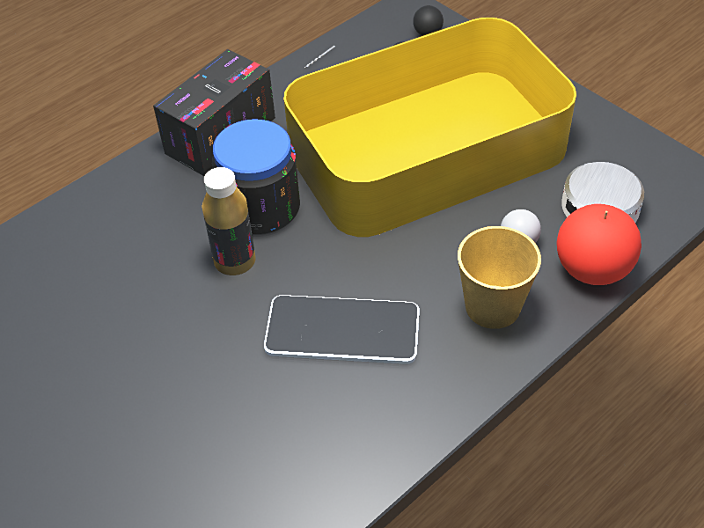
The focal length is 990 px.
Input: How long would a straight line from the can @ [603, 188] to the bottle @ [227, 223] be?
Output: Estimated: 40.7 cm.
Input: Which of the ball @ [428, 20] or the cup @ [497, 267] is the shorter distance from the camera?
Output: The cup is nearer the lens.
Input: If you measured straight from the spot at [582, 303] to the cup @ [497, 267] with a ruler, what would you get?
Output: Estimated: 9.5 cm.
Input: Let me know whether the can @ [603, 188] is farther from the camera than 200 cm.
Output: no
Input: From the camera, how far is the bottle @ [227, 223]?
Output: It's 99.7 cm away.
